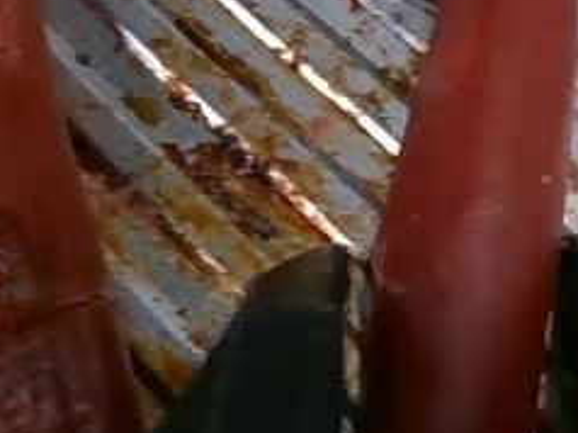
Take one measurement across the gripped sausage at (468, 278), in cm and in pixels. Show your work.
True size ~ 1.8 cm
Endpoints: (373, 268), (554, 288)
Apparent size = sqrt((554 - 373)**2 + (288 - 268)**2) = 182 px
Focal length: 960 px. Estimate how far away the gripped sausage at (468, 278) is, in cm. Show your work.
Depth = focal length * true size / apparent size = 960 * 1.8 / 182 = 9.5 cm
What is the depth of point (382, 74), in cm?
12.6
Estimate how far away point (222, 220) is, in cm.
12.0
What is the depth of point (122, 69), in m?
0.130
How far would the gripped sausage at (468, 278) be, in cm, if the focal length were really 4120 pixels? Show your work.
Depth = focal length * true size / apparent size = 4120 * 1.8 / 182 = 40.7 cm
